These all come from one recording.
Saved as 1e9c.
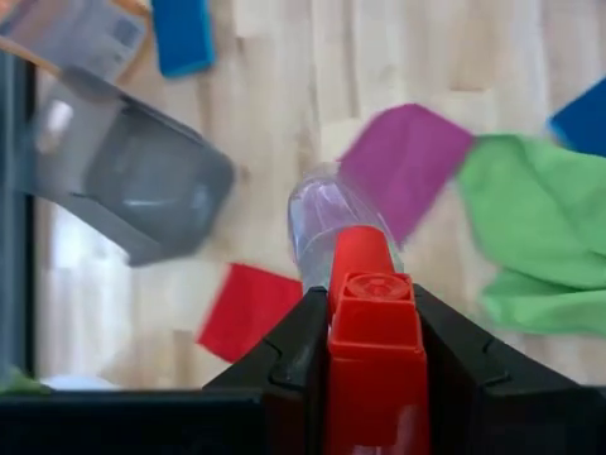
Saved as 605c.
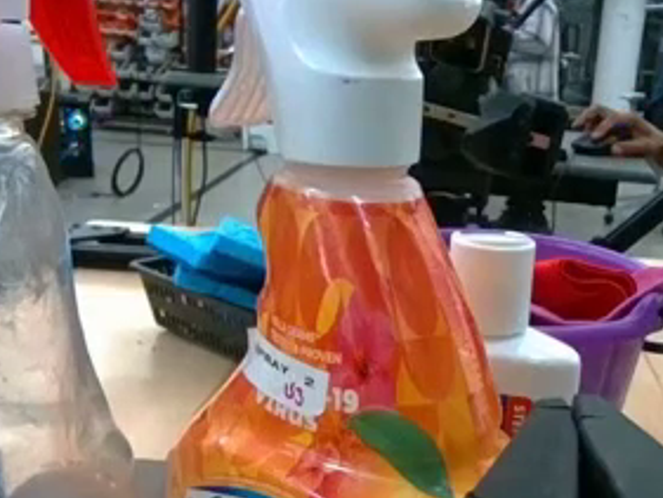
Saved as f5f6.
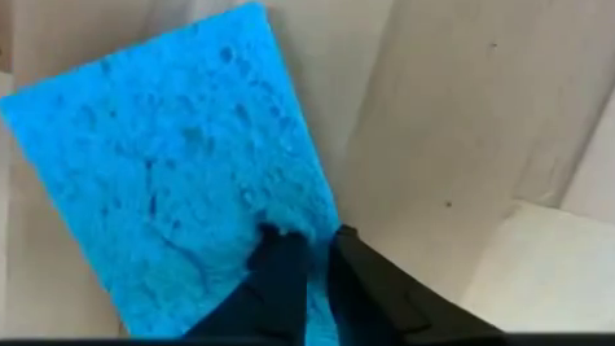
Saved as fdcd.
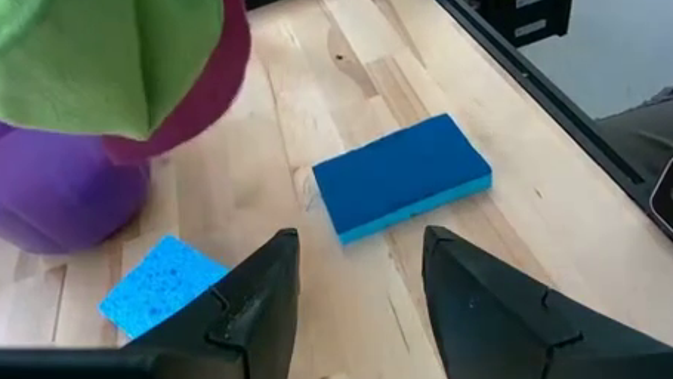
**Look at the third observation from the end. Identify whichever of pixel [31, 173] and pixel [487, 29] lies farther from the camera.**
Pixel [487, 29] is more distant.

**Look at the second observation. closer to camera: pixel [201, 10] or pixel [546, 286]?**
Pretty sure it's pixel [546, 286].

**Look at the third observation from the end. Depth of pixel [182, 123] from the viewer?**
Estimated at 139.6 centimeters.

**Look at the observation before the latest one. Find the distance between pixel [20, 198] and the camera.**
Roughly 11.6 centimeters.

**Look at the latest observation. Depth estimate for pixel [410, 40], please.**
43.1 centimeters from the camera.

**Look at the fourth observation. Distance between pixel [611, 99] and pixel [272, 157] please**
Best guess: 133.8 centimeters.

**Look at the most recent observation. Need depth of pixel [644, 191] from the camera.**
Roughly 28.0 centimeters.

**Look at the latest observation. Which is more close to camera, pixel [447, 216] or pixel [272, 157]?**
Going with pixel [447, 216].

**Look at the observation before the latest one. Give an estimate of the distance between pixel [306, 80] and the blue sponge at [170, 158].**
Just about 3.8 centimeters.

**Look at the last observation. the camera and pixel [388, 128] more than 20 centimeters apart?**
yep

